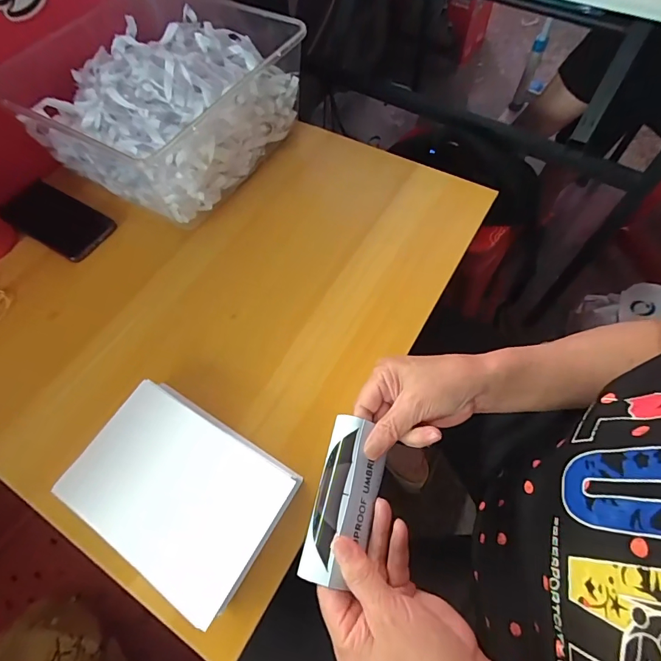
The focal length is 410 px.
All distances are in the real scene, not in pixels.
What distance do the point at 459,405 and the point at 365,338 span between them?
15.2cm

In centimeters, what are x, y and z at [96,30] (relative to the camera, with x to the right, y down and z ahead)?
(-32.2, -41.4, 54.7)

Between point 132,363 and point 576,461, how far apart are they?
0.448 meters

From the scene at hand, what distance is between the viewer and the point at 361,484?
0.324 metres

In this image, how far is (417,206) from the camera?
1.800 feet

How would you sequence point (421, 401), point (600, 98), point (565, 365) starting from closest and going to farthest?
point (421, 401), point (565, 365), point (600, 98)

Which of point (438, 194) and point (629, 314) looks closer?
point (438, 194)

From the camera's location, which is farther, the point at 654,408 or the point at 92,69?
the point at 92,69

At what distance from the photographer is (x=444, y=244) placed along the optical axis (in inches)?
20.51

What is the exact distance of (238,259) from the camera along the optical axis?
50.7 cm

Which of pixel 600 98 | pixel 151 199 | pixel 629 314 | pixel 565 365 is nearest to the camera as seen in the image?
pixel 565 365

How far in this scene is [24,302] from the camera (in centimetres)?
50.4

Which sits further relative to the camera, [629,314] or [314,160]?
[629,314]

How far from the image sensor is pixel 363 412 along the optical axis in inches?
13.34

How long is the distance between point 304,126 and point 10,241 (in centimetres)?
43.0

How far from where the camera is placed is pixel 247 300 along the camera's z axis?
1.586 ft

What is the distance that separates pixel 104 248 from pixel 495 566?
569 millimetres

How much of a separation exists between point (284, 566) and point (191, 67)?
558 mm

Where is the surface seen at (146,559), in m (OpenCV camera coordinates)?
(-0.151, 0.187, 0.343)

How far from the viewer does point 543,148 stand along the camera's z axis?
0.693m

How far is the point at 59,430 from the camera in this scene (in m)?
0.443

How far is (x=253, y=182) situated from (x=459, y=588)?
556mm

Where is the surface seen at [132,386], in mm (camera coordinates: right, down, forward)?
(-225, 63, 469)
